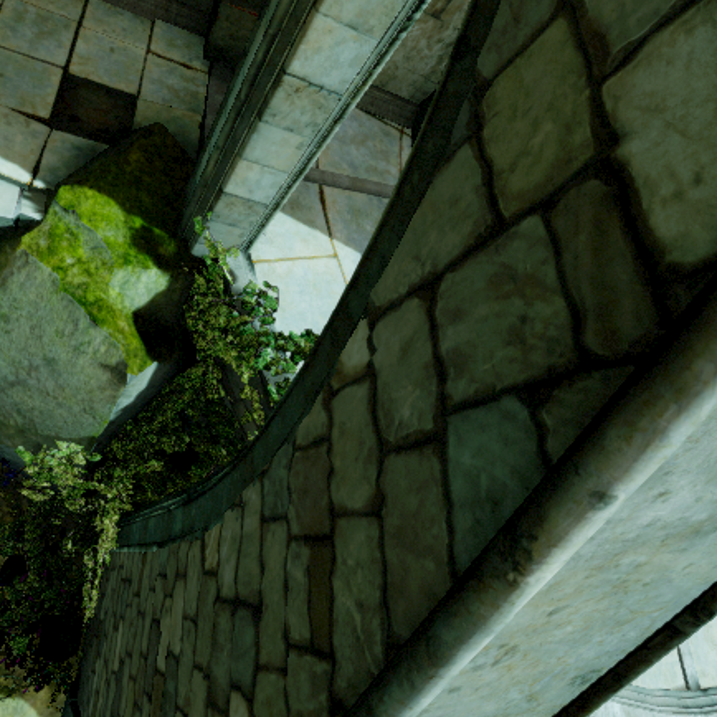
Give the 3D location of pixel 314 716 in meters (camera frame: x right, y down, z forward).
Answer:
(-0.14, 1.03, 1.66)

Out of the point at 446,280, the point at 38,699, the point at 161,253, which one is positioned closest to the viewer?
the point at 446,280

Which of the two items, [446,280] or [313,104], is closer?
[446,280]

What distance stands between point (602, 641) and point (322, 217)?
6128 mm

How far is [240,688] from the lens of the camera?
87.5 inches

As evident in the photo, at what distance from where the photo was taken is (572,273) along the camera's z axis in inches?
41.0

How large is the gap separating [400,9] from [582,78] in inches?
102

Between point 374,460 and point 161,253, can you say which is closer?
point 374,460

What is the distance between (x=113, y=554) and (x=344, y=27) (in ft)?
19.3

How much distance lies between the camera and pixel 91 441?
612 cm

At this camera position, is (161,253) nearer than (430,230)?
No

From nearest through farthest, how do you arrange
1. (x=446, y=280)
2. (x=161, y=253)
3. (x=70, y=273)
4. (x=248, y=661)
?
(x=446, y=280) → (x=248, y=661) → (x=70, y=273) → (x=161, y=253)

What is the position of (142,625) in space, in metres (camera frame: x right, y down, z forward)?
(-1.59, 1.92, 4.00)

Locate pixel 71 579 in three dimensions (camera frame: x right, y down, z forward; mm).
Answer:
(-3806, 2871, 7085)

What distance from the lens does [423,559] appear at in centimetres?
133

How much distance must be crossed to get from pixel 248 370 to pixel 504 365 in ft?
15.0

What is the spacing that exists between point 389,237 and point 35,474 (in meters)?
6.47

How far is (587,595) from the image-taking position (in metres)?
1.25

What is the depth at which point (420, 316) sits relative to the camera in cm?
146

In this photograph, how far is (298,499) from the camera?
1.99 m

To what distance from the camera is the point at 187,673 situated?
9.33 ft

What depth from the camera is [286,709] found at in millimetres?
1845

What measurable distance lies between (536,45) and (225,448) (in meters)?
6.18
